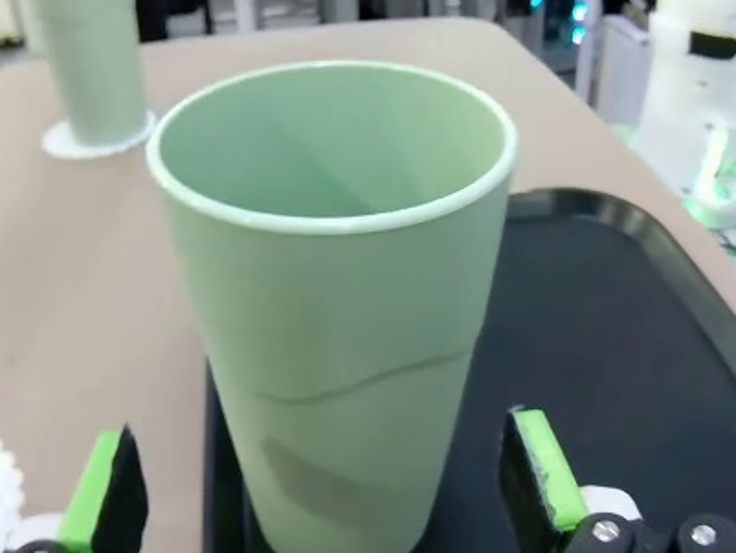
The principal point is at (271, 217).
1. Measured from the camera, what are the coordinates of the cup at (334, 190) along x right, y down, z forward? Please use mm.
[20, -9, 206]
